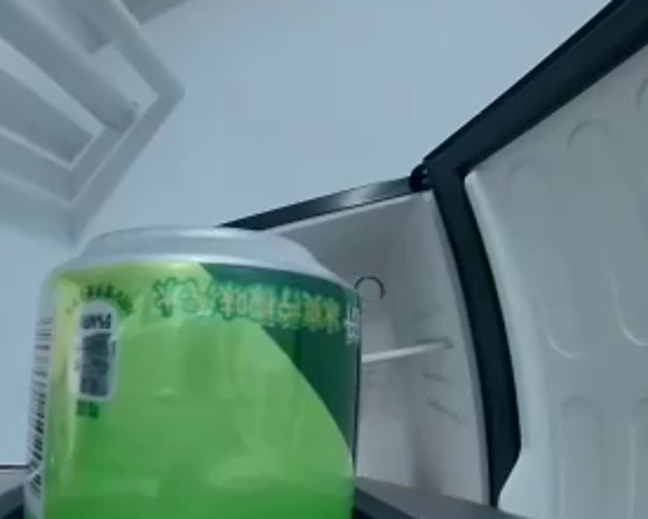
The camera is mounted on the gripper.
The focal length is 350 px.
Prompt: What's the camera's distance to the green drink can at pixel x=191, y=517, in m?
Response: 0.055

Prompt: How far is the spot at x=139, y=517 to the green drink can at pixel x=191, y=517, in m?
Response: 0.010

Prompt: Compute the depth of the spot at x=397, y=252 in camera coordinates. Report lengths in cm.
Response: 54.1

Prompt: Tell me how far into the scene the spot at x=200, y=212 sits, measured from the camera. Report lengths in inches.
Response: 38.8

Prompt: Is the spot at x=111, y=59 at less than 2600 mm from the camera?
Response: yes

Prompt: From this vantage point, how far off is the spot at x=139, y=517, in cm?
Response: 5.1

